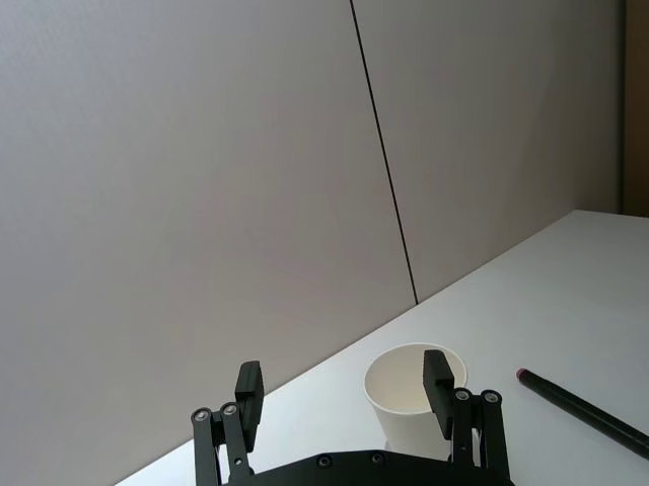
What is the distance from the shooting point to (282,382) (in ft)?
1.731

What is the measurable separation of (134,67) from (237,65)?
0.105 m

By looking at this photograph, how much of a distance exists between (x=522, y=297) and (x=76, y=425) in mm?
582

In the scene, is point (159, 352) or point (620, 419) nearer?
point (620, 419)

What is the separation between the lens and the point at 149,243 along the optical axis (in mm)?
424

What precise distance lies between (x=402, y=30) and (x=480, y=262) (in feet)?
1.271

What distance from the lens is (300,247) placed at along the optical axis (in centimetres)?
51.0

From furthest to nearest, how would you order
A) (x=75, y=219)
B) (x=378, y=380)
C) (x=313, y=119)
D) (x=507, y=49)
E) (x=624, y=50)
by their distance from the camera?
(x=624, y=50) → (x=507, y=49) → (x=313, y=119) → (x=75, y=219) → (x=378, y=380)

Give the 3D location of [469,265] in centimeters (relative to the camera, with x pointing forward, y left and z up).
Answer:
(66.6, -23.9, -4.8)

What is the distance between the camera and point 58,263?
0.386 metres

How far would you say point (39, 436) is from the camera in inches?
15.83

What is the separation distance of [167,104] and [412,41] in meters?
0.334

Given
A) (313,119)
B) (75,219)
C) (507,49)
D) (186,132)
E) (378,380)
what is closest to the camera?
(378,380)

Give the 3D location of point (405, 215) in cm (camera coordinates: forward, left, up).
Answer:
(58.3, -11.5, 3.2)

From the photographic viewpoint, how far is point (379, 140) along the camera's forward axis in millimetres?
541

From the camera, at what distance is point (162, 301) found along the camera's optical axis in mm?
440

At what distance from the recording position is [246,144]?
1.496 ft

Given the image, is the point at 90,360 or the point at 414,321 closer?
the point at 90,360

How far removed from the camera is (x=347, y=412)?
458mm

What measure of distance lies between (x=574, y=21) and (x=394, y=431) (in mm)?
751

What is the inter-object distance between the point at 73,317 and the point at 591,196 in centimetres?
91.1

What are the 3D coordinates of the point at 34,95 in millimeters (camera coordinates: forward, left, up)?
(357, 263, 128)

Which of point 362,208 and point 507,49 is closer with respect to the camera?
point 362,208
